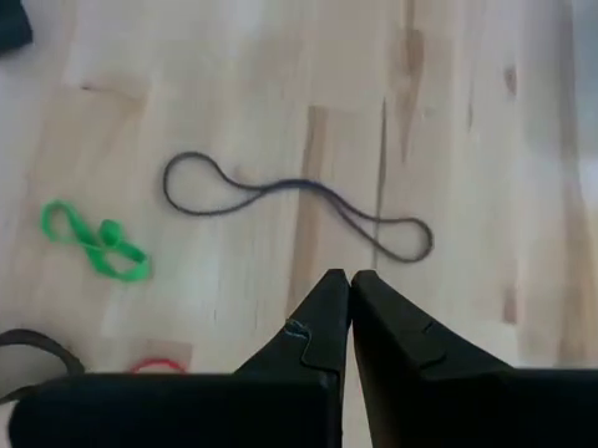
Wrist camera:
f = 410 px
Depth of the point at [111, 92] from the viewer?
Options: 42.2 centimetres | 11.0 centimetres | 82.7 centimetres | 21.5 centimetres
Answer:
21.5 centimetres
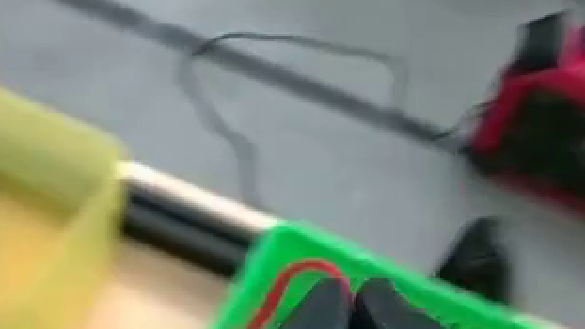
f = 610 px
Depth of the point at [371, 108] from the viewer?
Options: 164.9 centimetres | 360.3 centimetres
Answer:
164.9 centimetres
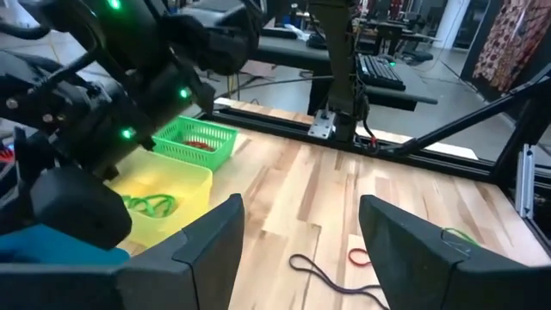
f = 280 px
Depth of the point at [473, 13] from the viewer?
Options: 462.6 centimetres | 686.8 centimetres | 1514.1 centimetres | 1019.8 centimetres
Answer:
462.6 centimetres
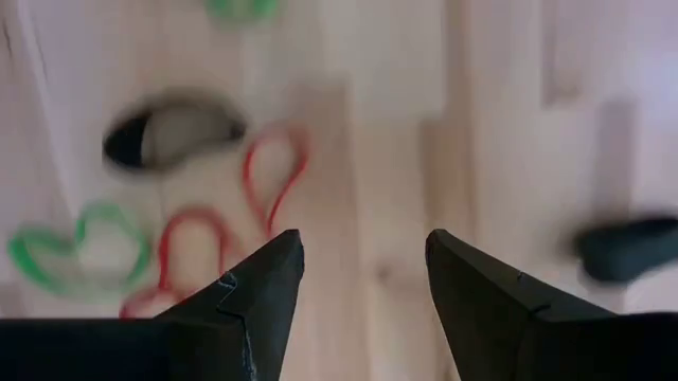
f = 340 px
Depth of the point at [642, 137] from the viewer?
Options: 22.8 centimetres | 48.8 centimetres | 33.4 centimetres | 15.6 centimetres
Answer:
15.6 centimetres
